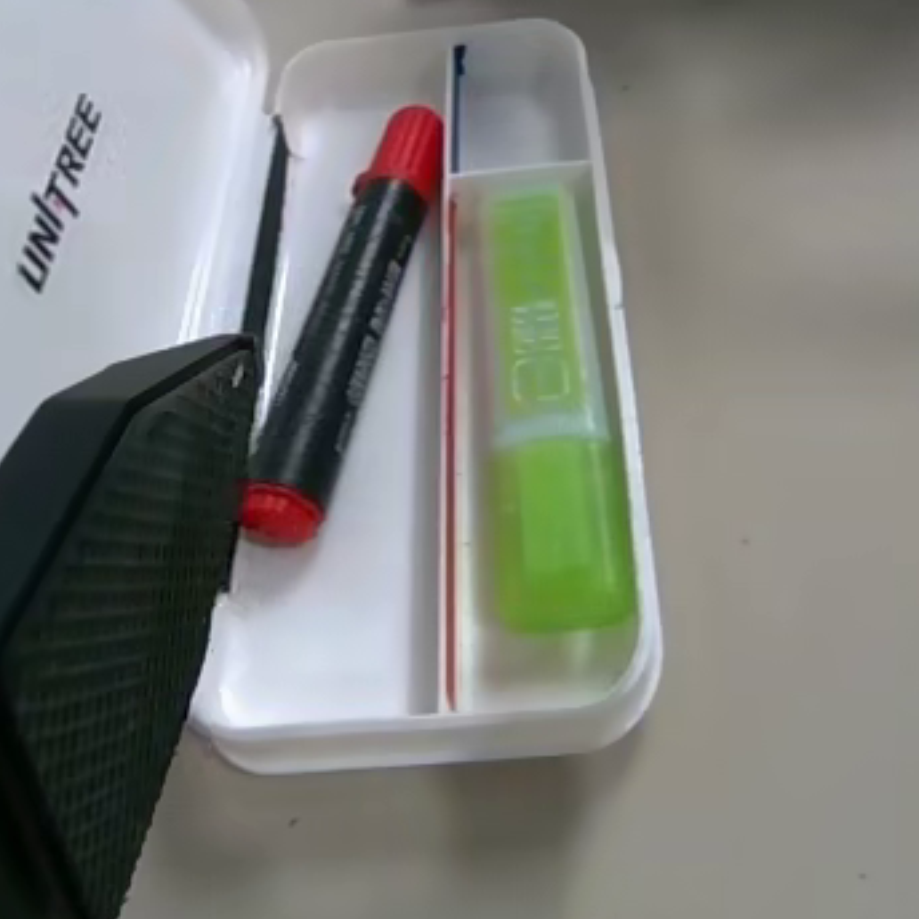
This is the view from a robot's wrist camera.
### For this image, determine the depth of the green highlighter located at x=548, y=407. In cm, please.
20.6 centimeters.

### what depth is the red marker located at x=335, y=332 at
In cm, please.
22.4 centimeters.

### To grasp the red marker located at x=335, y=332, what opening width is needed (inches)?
0.6 inches.

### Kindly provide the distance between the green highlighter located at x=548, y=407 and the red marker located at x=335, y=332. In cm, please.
5.1 centimeters.

